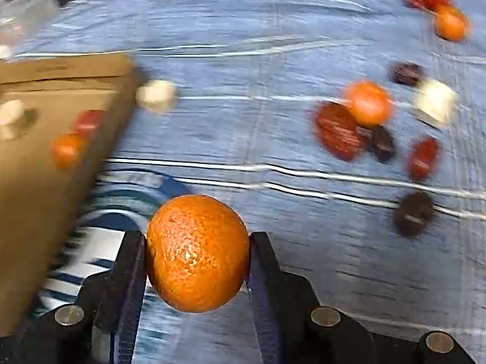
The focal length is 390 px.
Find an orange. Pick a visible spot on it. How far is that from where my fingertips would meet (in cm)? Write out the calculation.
Where the fingertips would meet: pixel (194, 247), depth ≈ 12.9 cm
Orange: pixel (198, 253), depth ≈ 10.5 cm
Ahead = object depth − fingertip depth = 10.5 − 12.9 = -2.4 cm
Right of the fingertips ≈ 0.1 cm
Down from the fingertips ≈ -0.5 cm
Straight-line distance = √(ahead² + right² + down²) = √((-2.4)² + 0.1² + (-0.5)²) = 2.5 cm
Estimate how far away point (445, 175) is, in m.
0.204
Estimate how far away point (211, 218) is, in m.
0.110
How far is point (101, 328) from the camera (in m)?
0.072
